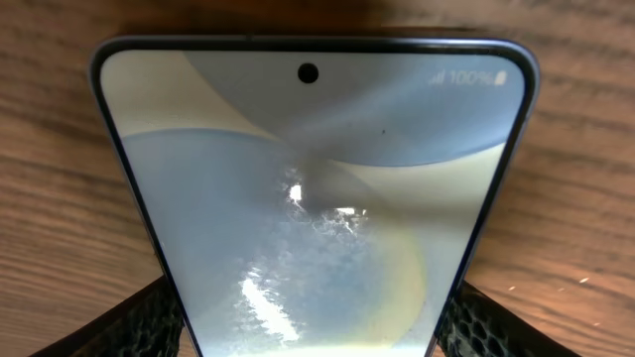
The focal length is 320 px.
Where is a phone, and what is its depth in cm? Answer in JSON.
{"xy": [316, 149], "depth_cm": 6.3}
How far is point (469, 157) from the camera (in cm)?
6.3
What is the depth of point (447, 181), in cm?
6.6
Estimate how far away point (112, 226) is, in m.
0.09
